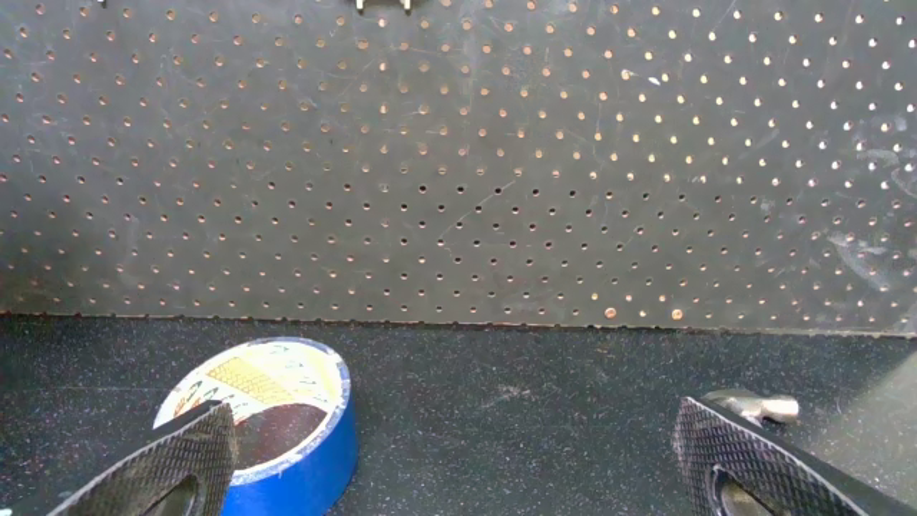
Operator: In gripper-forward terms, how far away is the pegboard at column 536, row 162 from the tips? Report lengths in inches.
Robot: The approach depth from the fingertips to the pegboard at column 536, row 162 is about 9.2in.
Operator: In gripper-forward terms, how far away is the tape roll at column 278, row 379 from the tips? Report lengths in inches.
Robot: The approach depth from the fingertips to the tape roll at column 278, row 379 is about 5.3in.
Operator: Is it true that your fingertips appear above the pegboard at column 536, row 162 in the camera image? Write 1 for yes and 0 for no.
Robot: 0.
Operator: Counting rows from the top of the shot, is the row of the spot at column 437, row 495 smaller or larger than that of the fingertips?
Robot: The row number is larger for the spot at column 437, row 495.
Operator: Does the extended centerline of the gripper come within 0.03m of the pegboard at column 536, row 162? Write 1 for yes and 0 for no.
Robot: 0
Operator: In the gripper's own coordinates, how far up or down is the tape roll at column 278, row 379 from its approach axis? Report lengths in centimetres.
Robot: For the arm to point straight at the tape roll at column 278, row 379, its up/down shift in the gripper's own frame is 11.7cm down.
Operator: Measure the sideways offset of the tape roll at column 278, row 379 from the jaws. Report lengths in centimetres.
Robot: The left/right displacement of the tape roll at column 278, row 379 relative to the tool tip is 10.7cm left.
